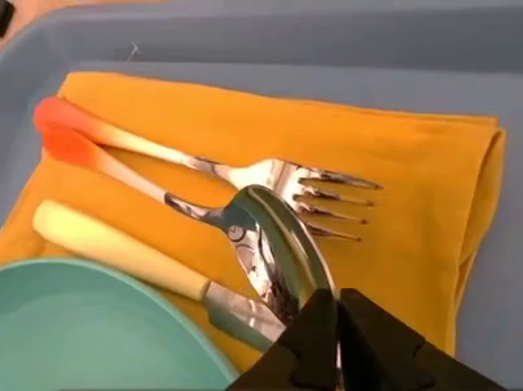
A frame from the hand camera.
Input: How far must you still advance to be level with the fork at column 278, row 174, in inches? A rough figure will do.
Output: 3 in
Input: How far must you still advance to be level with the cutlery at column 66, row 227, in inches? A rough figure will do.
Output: 3 in
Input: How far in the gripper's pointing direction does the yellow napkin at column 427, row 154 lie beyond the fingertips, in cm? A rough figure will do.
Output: 4 cm
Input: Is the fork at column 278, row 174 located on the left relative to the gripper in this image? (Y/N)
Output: Y
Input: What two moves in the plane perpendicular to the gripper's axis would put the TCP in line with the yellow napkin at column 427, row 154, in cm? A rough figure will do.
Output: 3 cm to the right, then 3 cm up
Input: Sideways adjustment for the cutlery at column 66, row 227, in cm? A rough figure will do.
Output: 12 cm to the left
